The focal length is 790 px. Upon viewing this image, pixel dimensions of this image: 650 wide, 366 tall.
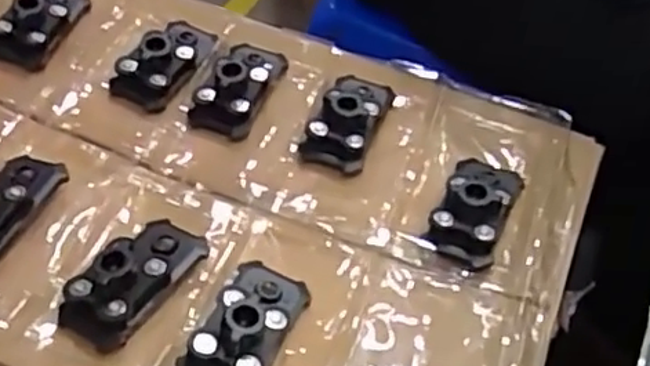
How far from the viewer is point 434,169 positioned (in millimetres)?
663

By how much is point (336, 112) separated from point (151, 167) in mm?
154

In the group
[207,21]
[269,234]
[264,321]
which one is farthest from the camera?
[207,21]

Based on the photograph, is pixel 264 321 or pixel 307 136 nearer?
pixel 264 321

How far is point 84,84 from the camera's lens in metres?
0.693

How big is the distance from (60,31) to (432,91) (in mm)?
332

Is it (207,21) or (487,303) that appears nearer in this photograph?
(487,303)

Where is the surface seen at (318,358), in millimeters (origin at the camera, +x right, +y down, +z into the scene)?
(-5, 115, 523)

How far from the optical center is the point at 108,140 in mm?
634

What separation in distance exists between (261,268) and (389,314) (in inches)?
3.74

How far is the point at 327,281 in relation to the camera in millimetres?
562

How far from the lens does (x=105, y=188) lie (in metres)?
0.610

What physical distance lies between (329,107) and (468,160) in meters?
0.121

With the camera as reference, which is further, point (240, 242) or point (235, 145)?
point (235, 145)

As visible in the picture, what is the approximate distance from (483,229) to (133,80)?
31.3cm

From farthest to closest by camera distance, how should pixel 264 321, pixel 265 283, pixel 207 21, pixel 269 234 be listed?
pixel 207 21 → pixel 269 234 → pixel 265 283 → pixel 264 321

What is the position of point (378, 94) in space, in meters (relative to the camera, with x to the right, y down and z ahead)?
(0.046, -0.076, 0.682)

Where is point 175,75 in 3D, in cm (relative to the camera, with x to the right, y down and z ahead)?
(-12.5, -9.1, 66.5)

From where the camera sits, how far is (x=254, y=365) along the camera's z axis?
48.0cm

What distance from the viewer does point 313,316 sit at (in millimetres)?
543

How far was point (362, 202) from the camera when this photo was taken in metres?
0.621

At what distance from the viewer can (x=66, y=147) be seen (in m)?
0.631

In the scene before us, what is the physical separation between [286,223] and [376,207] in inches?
2.82
